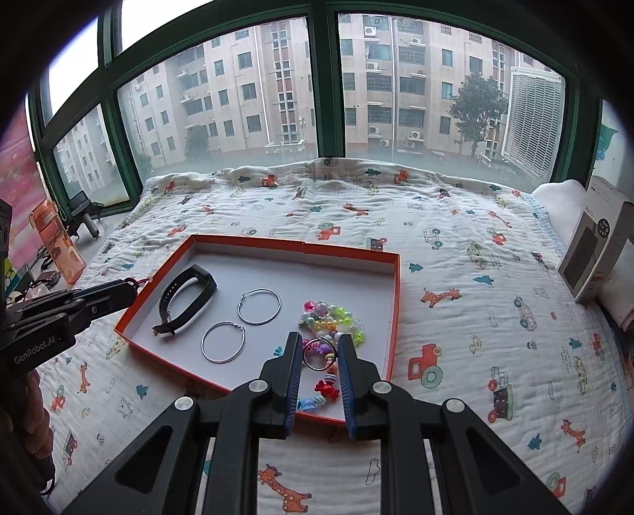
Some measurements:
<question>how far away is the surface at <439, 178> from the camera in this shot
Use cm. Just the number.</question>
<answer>45.1</answer>
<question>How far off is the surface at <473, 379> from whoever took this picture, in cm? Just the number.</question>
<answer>17.7</answer>
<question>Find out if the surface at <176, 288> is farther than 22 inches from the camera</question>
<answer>No</answer>
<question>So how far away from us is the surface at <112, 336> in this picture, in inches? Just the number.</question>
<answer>9.3</answer>
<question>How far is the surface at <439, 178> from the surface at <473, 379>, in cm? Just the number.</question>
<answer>42.6</answer>
